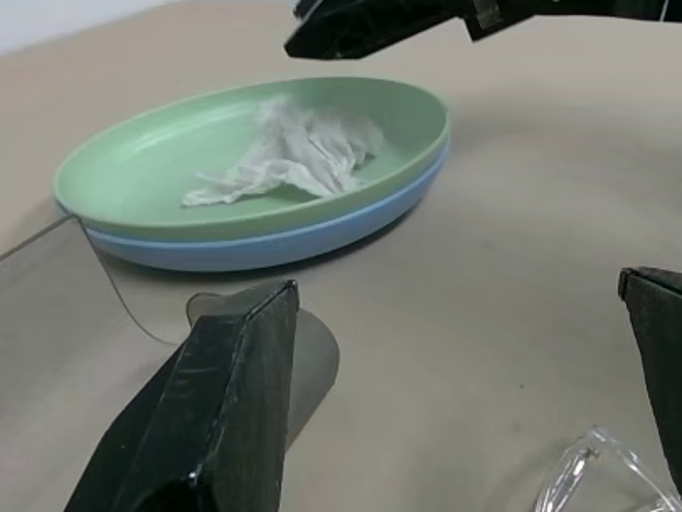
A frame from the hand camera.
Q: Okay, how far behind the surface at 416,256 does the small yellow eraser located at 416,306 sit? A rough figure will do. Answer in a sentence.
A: I don't see the small yellow eraser anywhere in the frame.
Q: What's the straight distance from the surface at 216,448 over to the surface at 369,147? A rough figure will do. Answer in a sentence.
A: The surface at 369,147 lies at a distance from the surface at 216,448 of about 300 mm.
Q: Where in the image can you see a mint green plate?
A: 160,152
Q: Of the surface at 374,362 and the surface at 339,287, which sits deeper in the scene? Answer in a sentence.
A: Looking at the surface at 374,362 and the surface at 339,287, the one further back is the surface at 339,287.
